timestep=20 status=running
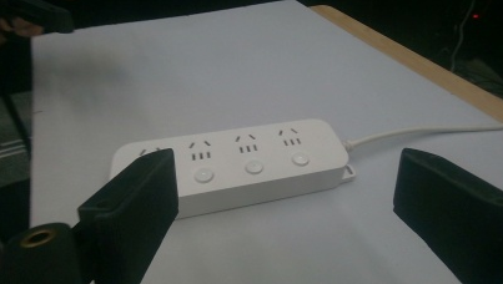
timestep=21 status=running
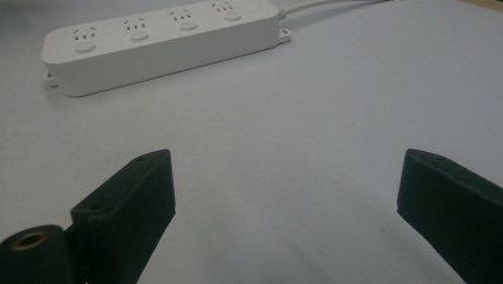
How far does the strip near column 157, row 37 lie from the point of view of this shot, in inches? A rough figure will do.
9in
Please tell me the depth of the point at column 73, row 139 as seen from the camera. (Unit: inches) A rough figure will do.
8in
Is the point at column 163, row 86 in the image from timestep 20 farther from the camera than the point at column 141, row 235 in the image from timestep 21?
Yes
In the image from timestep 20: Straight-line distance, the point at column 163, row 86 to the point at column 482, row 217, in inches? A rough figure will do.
14in
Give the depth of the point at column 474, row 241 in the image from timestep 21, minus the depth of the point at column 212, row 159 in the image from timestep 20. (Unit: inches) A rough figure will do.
-7in
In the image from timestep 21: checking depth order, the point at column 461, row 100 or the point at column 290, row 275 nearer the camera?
The point at column 290, row 275
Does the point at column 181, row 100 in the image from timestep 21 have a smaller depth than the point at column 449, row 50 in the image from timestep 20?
Yes
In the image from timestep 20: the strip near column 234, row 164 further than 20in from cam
No
